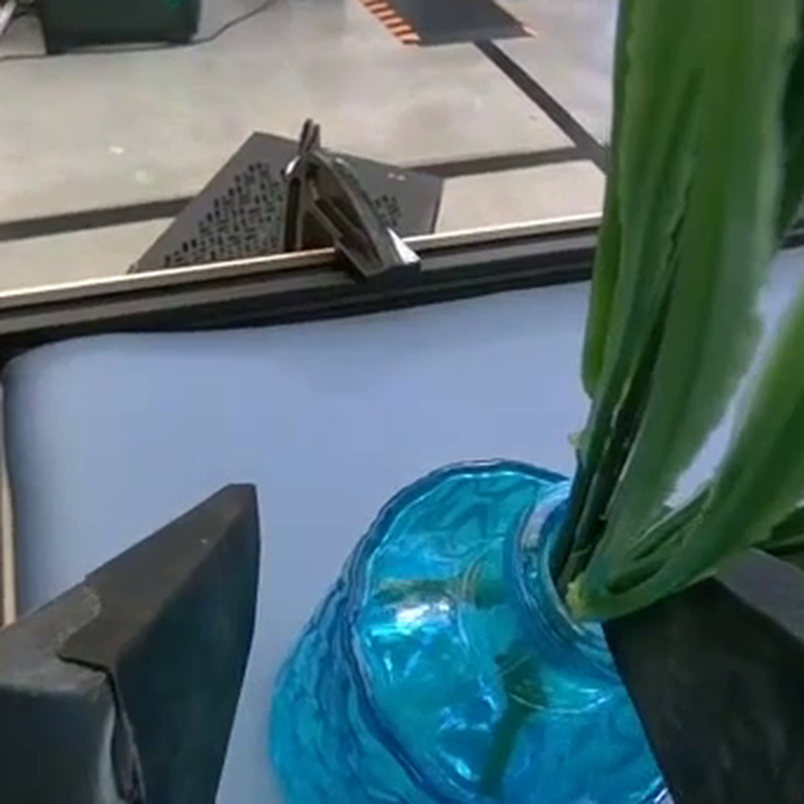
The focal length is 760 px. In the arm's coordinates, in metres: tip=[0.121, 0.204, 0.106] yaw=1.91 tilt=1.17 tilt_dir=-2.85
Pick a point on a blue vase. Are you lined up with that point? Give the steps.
Blue vase: at (452, 699)
Going straight down, the gripper lands at: (397, 618)
Offset right in the image ≈ 0.009 m
Offset up in the image ≈ -0.013 m
Image right, in the arm's axes = (cos(yaw), sin(yaw)) = (cos(1.91), sin(1.91)) = (-0.333, 0.943)
Image up, in the arm's axes = (-sin(yaw), cos(yaw)) = (-0.943, -0.333)
Move = offset right * image right + offset up * image up = 0.009 * (-0.333, 0.943) + (-0.013) * (-0.943, -0.333) = (0.009, 0.013) m
Goal = tip + move = (0.121, 0.204) + (0.009, 0.013) = (0.130, 0.217) m
Length of the move = sqrt(0.009^2 + 0.013^2) = 0.016 m
Lined up (within 0.02 m)? 0.016 < 0.02, so yes
